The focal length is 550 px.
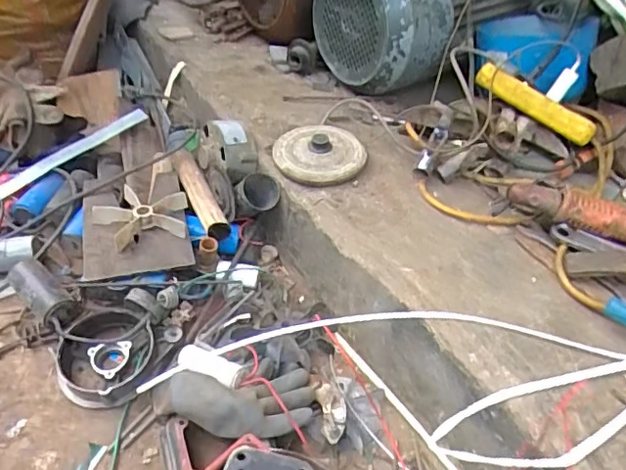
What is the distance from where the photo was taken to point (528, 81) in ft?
2.76

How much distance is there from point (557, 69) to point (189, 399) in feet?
2.35

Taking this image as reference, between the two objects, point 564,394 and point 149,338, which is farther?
point 149,338

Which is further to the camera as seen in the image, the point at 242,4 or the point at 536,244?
the point at 242,4

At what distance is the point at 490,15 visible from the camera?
3.127 ft

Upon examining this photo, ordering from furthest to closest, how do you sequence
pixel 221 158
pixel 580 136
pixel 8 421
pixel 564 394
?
pixel 221 158 → pixel 580 136 → pixel 8 421 → pixel 564 394

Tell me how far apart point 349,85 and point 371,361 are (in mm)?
507

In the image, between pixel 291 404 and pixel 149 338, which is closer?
pixel 291 404

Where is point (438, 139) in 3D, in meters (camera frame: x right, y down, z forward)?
(0.190, -0.144, 0.830)

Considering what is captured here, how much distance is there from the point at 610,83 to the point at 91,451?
2.976 ft

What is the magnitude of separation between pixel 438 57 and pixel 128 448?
2.473 ft

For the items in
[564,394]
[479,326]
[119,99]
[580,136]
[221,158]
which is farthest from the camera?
[119,99]

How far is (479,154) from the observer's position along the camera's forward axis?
817 millimetres

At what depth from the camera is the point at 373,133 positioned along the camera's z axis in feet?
2.98

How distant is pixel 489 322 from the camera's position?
618 millimetres

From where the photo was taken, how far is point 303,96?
1.02 meters

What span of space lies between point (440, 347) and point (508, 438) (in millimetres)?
113

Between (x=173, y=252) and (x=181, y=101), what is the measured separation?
0.45m

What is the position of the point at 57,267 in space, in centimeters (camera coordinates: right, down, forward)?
(-40.8, 5.2, 87.4)

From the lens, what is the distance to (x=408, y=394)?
0.69m

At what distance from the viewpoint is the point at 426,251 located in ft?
2.32

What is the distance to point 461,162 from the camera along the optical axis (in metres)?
0.82

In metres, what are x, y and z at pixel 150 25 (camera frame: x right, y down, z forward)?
(-0.414, -0.531, 1.394)
